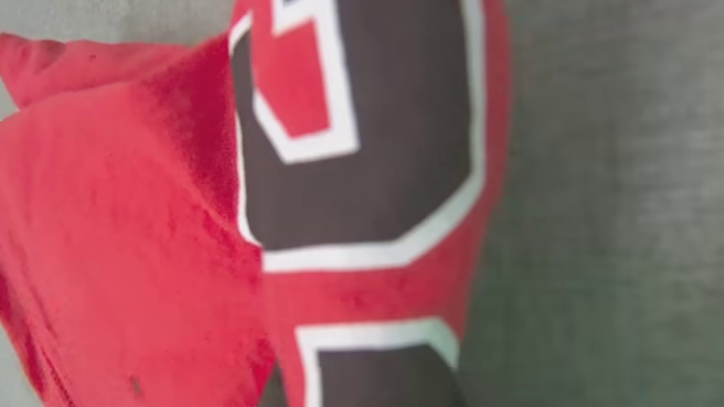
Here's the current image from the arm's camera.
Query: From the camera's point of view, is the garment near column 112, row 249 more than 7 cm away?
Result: yes
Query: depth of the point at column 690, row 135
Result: 8.9 cm
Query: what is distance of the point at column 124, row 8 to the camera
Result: 22.0 cm
